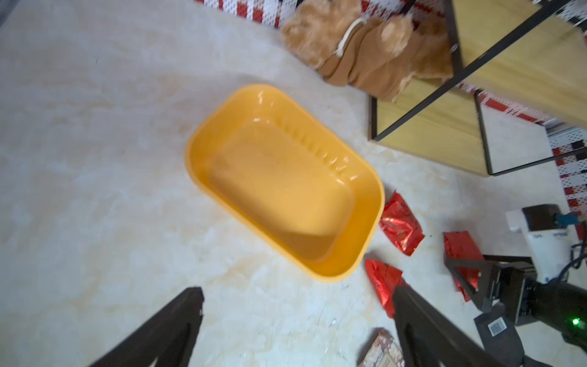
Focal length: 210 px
- Tell me the sideways offset of the smooth glossy yellow plastic tub at x=270, y=163 relative to the end effector. Measure in cm. Round it.
- Close to 4 cm left.
- Can you tell me the distance from the gripper's fingers to the brown plush toy at x=370, y=54? Measure in cm. Round it.
- The brown plush toy at x=370, y=54 is 32 cm away.
- Along the gripper's pointing direction, would the smooth glossy yellow plastic tub at x=270, y=163 lie beyond a 10 cm advance? Write 1 for yes and 0 for no.
- 1
